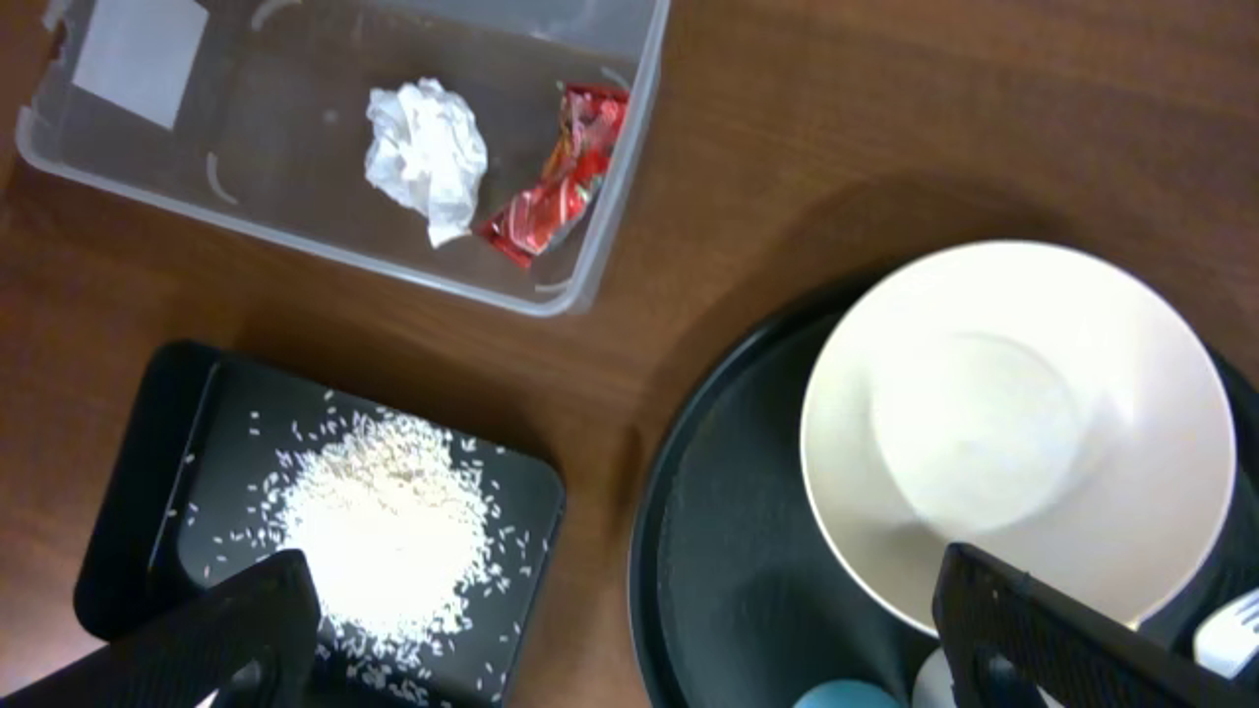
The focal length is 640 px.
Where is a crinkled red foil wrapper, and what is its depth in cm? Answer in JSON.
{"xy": [526, 229], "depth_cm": 37.0}
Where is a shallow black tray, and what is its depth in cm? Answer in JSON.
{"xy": [758, 622], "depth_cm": 37.0}
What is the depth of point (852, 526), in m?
0.34
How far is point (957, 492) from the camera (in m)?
0.36
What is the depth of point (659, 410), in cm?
38.6
